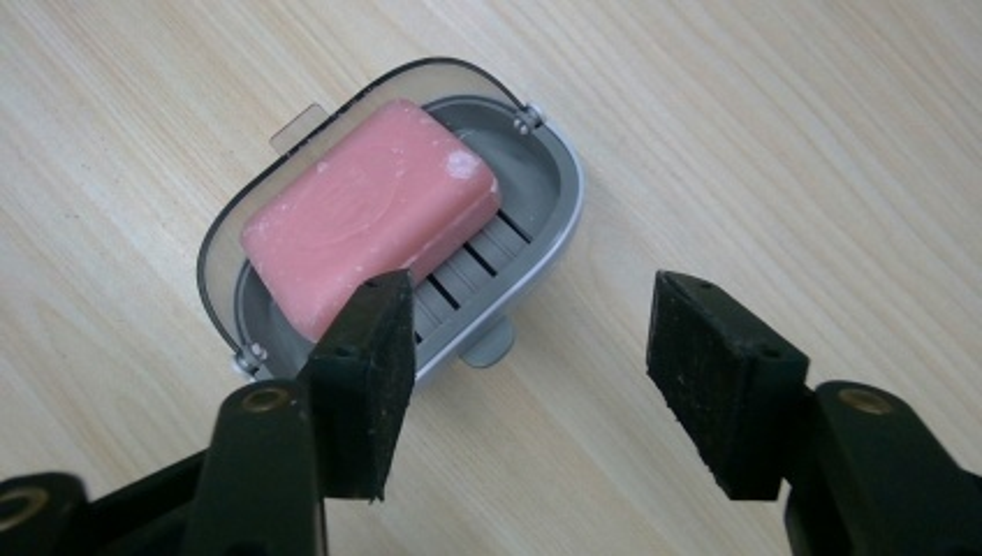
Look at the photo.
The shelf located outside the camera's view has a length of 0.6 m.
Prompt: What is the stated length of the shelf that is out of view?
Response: The stated length of the shelf is 0.6 m.

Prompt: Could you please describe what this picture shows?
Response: The picture shows a pink bar of soap resting in a grey slatted dish with an open translucent lid, viewed from above between two black gripper fingers.

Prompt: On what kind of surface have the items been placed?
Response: The items rest on a light surface with a wood-grain pattern.

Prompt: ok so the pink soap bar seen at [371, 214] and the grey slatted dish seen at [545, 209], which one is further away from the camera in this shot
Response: The grey slatted dish.

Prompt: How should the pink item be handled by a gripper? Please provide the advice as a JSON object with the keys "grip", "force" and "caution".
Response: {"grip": "hold it by two opposite sides", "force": "gentle but firm", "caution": "it may be slippery if wet and could be dented by excessive pressure"}

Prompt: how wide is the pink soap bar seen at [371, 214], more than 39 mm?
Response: Yes.

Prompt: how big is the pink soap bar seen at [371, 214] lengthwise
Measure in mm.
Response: 79 mm.

